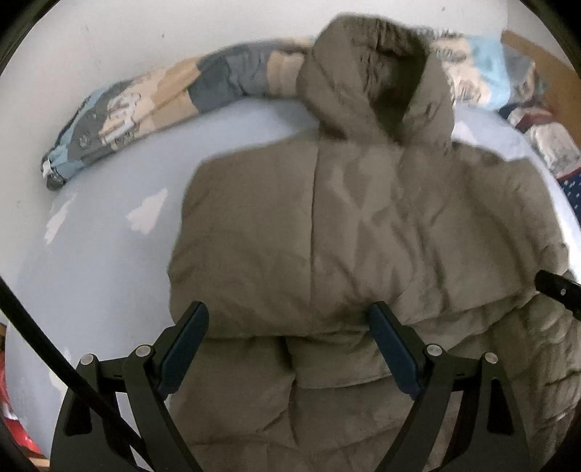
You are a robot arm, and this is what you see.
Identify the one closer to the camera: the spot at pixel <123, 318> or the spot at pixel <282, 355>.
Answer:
the spot at pixel <282, 355>
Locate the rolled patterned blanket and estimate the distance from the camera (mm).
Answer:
<152, 109>, 367 millimeters
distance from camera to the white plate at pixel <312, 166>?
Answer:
I don't see a white plate.
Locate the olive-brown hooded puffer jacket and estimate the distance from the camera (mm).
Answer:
<362, 225>, 136 millimeters
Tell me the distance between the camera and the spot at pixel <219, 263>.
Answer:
137 millimeters
